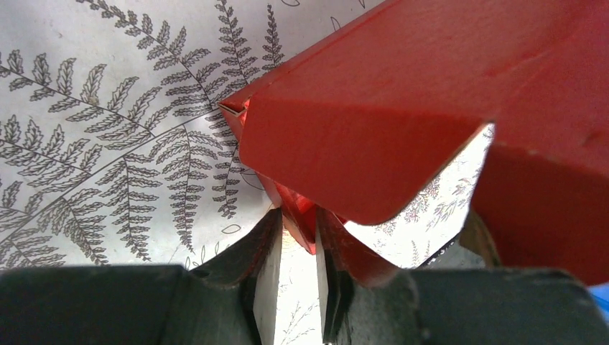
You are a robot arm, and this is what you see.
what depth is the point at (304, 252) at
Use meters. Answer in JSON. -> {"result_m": 0.183}
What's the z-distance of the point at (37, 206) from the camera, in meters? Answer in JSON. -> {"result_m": 0.101}
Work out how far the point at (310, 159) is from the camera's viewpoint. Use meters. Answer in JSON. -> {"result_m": 0.087}
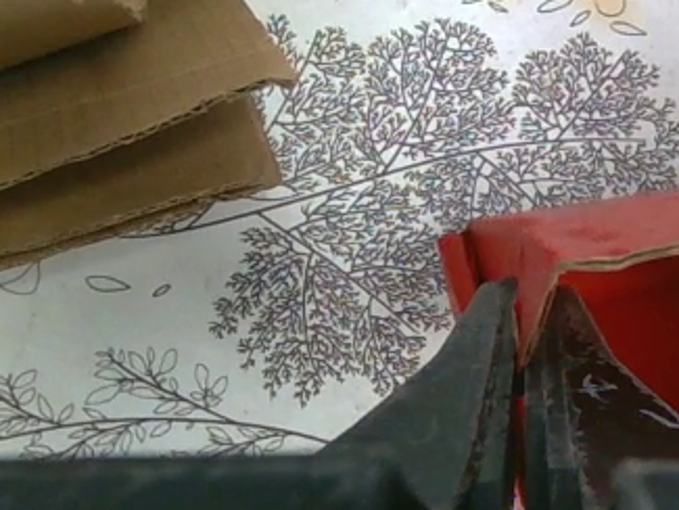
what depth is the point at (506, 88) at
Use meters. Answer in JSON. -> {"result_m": 0.214}
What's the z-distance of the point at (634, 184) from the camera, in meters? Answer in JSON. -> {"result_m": 0.211}
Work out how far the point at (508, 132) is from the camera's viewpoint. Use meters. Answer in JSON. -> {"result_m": 0.213}
